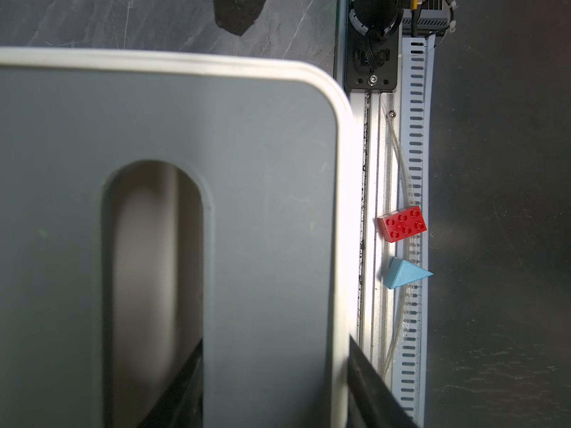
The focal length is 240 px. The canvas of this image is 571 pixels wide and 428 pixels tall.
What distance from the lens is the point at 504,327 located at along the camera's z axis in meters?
0.339

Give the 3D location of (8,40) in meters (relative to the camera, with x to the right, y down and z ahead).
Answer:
(-0.398, -0.234, 0.328)

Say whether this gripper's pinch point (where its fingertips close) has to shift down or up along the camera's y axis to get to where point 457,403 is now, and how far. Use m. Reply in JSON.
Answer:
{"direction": "down", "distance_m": 0.190}

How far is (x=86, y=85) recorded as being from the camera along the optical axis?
0.069 m

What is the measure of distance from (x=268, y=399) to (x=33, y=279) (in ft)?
0.268

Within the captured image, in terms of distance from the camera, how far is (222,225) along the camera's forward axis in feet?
0.249

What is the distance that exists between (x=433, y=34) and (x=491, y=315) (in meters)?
0.372

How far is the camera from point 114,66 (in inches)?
2.71

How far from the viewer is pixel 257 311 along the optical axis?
0.256ft

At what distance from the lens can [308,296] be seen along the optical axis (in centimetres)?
7.9

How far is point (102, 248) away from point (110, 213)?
11 mm

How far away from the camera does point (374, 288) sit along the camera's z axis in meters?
0.338

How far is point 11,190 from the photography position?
69 mm

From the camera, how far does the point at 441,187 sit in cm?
34.0

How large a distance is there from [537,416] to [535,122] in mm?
373

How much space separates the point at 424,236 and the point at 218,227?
338mm

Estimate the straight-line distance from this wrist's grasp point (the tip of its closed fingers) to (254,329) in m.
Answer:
0.024

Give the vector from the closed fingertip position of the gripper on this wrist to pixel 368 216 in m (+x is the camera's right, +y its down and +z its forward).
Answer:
(0.117, -0.046, 0.243)

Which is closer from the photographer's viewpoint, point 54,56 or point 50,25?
point 54,56

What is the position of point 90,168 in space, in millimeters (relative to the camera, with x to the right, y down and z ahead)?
(-59, -13, 70)

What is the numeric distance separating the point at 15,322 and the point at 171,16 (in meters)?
0.402

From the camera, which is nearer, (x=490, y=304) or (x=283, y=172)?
(x=283, y=172)

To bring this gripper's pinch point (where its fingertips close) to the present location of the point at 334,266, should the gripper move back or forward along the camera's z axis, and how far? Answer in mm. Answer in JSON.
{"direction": "back", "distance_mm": 17}

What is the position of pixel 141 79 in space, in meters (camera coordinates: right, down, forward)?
(-0.043, -0.038, 0.070)
